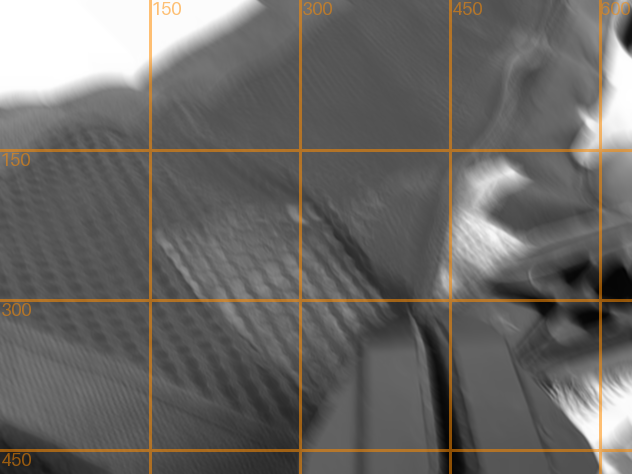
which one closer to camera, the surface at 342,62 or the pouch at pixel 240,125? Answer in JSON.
{"estimate": "pouch at pixel 240,125"}
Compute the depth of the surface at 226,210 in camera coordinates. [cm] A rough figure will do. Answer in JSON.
{"estimate_cm": 12}
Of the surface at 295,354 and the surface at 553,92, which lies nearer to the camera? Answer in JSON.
{"estimate": "surface at 295,354"}
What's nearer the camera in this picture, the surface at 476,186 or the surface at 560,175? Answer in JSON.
{"estimate": "surface at 476,186"}
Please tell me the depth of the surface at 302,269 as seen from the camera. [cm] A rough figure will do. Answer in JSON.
{"estimate_cm": 12}
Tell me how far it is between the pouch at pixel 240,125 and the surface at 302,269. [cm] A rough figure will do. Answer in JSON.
{"estimate_cm": 6}
